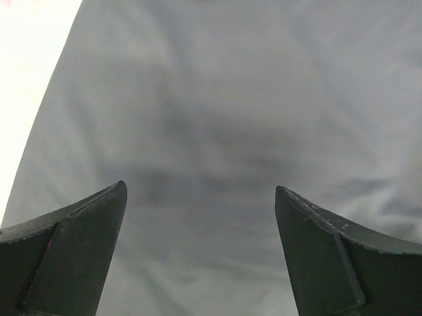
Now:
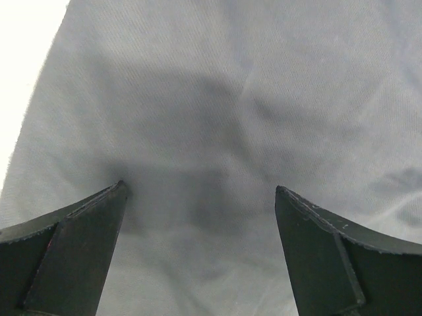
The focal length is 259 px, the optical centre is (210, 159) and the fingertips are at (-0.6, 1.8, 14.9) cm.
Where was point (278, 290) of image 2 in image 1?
[248, 293]
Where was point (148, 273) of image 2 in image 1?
[129, 277]
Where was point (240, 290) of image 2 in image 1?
[212, 293]
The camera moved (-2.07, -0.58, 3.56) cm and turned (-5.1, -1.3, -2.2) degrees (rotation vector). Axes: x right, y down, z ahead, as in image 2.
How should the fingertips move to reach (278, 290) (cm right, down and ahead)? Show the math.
In image 1: (248, 293)
Lens distortion: small
Without the rotation = (248, 293) rotated by (5.1, 1.3, 2.2) degrees = (248, 267)
Parallax in x = 248 - 278 = -30 px
Pixels from centre = 248 - 210 = 38 px
Depth = (focal length * move right - pixels from centre * move ahead) / parallax = (259 * (-2.07) - 38 * 3.56) / (-30) = (-536.13 - 135.28) / (-30) = -671.41 / (-30) = 22.4 cm
Right of the camera ~ 6.0 cm
Down from the camera ~ 11.5 cm
From the fingertips = (right, down, depth) - fingertips = (6.0, 11.5, 22.4) - (-0.6, 1.8, 14.9) = (6.6, 9.7, 7.5) cm
Is that point where the fingertips would close? no
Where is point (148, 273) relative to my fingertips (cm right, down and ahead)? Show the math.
In image 1: (129, 277)
Lens distortion: small
Without the rotation = (129, 277) rotated by (5.1, 1.3, 2.2) degrees = (134, 247)
Parallax in y = 247 - 273 = -26 px
Pixels from centre = 247 - 159 = 88 px
Depth = (focal length * move down - pixels from centre * move ahead) / parallax = (259 * (-0.58) - 88 * 3.56) / (-26) = (-150.22 - 313.28) / (-26) = -463.5 / (-26) = 17.8 cm
Right of the camera = (x - centre x) * depth / focal length = (148 - 210) * 17.8 / 259 = -4.3 cm
Down from the camera = (y - centre y) * depth / focal length = (273 - 159) * 17.8 / 259 = 7.8 cm
From the fingertips = (right, down, depth) - fingertips = (-4.3, 7.8, 17.8) - (-0.6, 1.8, 14.9) = (-3.7, 6.0, 2.9) cm
Is that point where the fingertips would close? no
